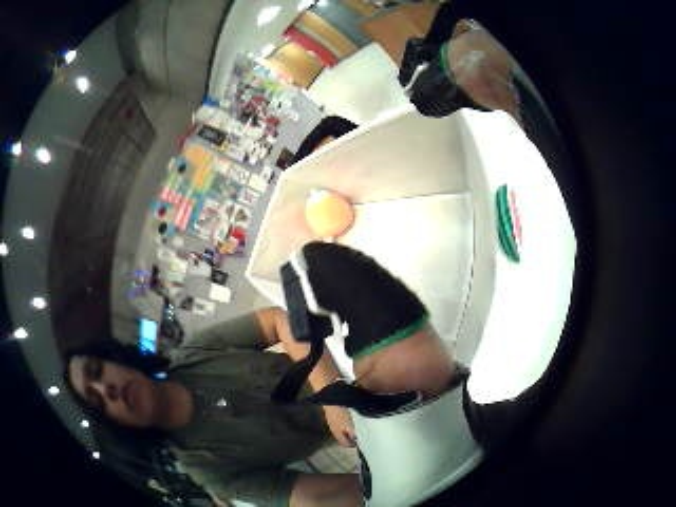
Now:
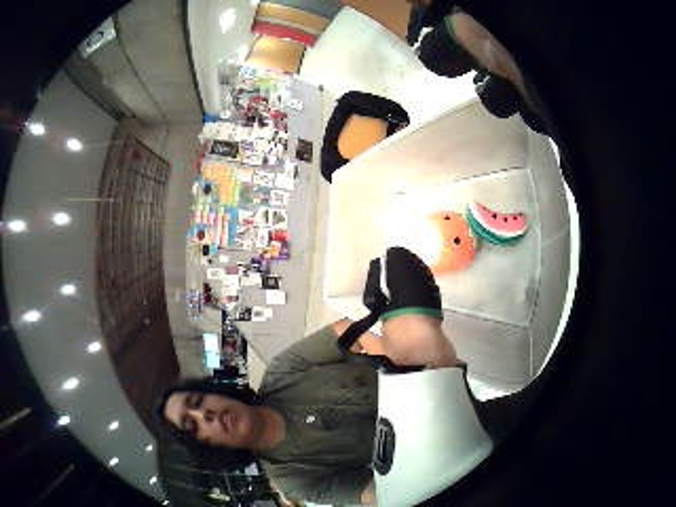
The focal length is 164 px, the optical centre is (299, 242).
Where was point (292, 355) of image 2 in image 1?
[210, 332]
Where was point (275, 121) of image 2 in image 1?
[268, 125]
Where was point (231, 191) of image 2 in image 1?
[204, 177]
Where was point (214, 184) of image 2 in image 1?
[190, 166]
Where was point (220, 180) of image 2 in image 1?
[197, 164]
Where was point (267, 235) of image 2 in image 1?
[227, 229]
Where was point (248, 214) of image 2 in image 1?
[214, 204]
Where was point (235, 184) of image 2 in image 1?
[210, 172]
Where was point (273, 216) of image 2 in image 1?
[238, 213]
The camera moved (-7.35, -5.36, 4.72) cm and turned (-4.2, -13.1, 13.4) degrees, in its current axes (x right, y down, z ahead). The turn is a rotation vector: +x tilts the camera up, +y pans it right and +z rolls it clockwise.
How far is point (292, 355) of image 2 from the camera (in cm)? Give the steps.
In image 1: (210, 332)
Lens distortion: too large to triangulate
Depth by eye ≈ 40.6 cm
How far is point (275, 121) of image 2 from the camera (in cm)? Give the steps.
In image 1: (268, 125)
Lens distortion: too large to triangulate
Depth by eye ≈ 222.7 cm
